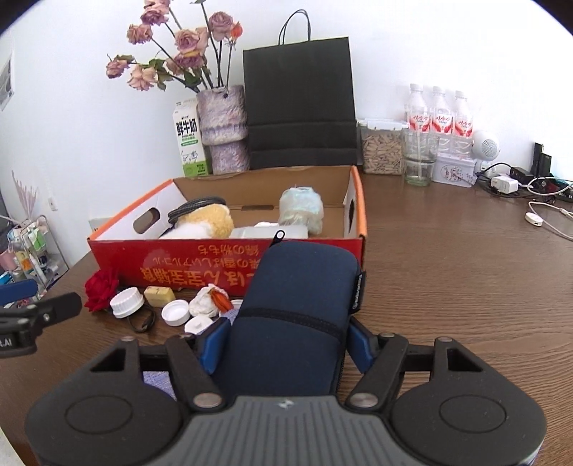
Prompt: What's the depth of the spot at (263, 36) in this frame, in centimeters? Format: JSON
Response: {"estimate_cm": 51.2}

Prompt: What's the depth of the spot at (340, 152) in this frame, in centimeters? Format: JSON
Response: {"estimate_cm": 55.6}

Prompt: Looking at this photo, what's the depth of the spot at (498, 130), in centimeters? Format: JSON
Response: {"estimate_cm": 48.6}

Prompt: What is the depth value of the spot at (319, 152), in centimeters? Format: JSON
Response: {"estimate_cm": 56.8}

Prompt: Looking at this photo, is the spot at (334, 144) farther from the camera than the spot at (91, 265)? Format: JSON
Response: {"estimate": true}

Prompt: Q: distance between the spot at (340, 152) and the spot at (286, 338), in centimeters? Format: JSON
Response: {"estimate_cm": 53.5}

